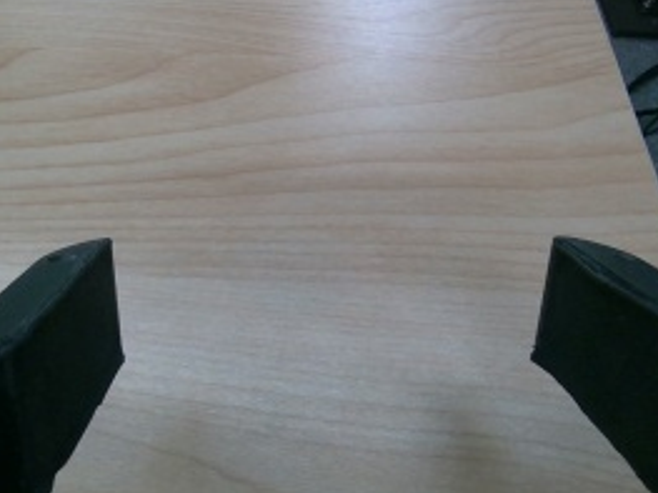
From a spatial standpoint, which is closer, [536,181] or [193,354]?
[193,354]

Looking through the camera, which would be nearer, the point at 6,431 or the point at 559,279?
the point at 6,431

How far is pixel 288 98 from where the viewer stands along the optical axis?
6.77 inches

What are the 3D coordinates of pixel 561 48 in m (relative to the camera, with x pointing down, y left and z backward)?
(-0.067, -0.078, -0.189)

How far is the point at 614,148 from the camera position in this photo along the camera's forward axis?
16.7cm

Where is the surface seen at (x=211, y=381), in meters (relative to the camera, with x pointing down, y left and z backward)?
(0.031, 0.027, -0.124)

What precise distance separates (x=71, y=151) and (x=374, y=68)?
100mm

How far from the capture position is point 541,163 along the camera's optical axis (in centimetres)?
16.2

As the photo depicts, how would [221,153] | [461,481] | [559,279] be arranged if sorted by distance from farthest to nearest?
[221,153] → [461,481] → [559,279]

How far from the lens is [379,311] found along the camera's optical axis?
0.14 metres

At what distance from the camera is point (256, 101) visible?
0.17 meters

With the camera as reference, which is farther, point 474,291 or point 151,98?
point 151,98

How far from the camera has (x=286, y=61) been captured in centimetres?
18.1

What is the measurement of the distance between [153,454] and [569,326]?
0.283 ft

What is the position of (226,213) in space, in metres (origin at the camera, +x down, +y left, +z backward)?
(-0.009, 0.029, -0.148)

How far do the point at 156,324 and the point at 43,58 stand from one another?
111mm

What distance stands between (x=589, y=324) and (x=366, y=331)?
0.185 feet

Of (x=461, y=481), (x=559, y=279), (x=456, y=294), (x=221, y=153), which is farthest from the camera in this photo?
(x=221, y=153)

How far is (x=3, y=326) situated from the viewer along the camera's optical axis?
0.06 meters

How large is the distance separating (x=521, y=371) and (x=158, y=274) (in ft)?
0.30

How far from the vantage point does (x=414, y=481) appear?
0.12 metres

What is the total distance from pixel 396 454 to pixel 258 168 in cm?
8.5

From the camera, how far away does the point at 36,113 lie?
0.541 ft
